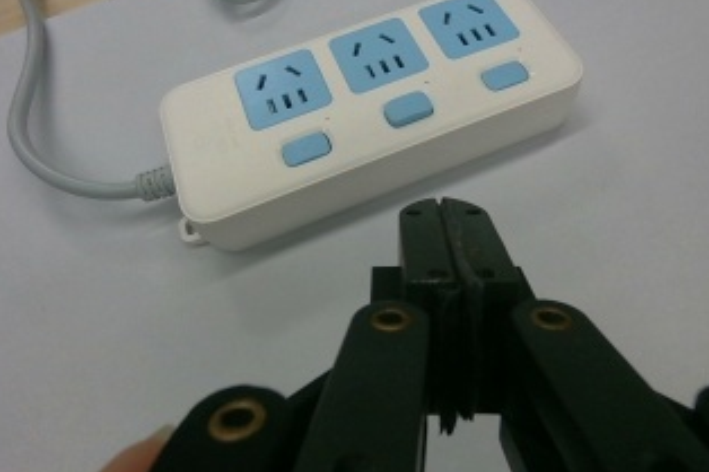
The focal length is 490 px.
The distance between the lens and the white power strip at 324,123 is 19 cm.
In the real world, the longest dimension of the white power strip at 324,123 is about 17 cm.
